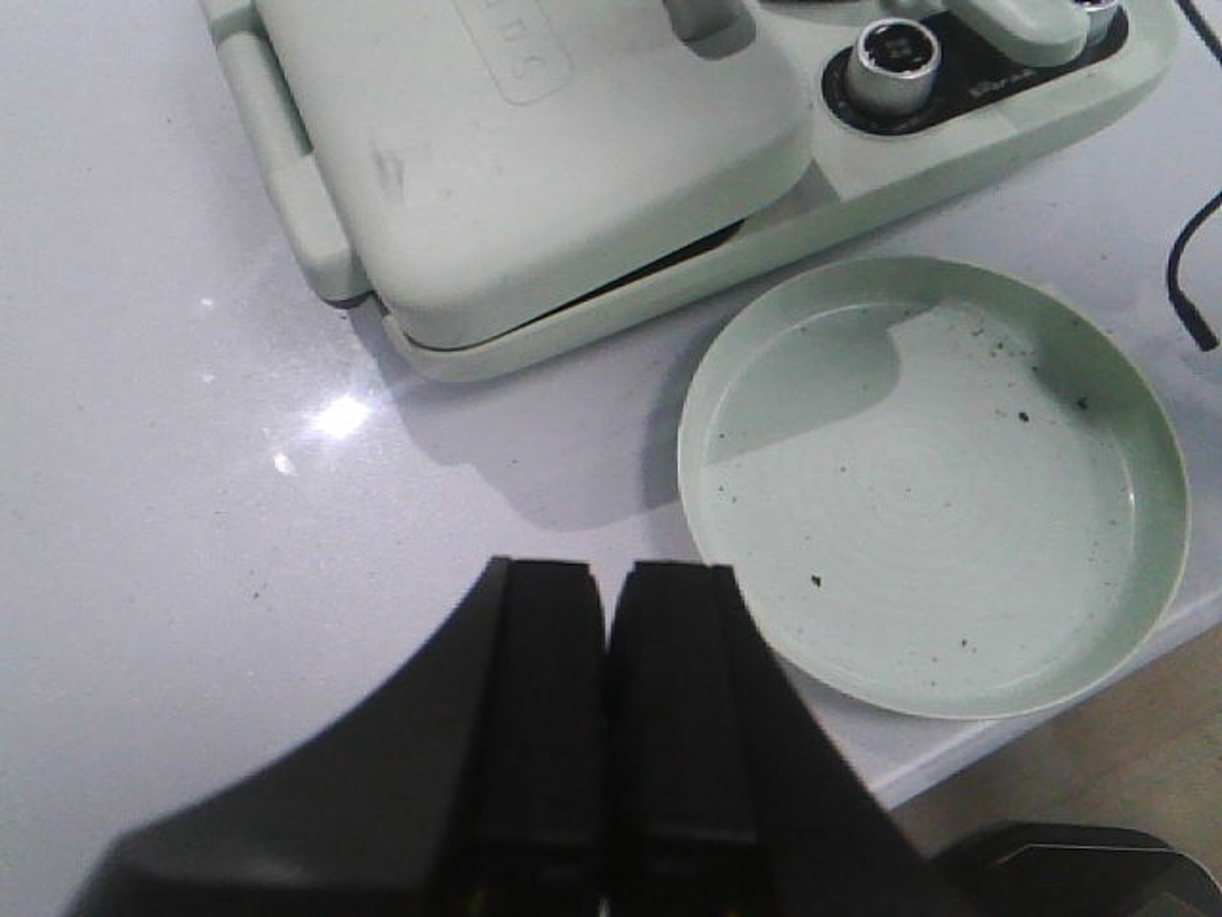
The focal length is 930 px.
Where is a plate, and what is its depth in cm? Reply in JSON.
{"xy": [930, 472], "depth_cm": 36.6}
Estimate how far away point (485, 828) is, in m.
0.07
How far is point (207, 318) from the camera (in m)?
0.41
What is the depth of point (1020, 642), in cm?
33.8
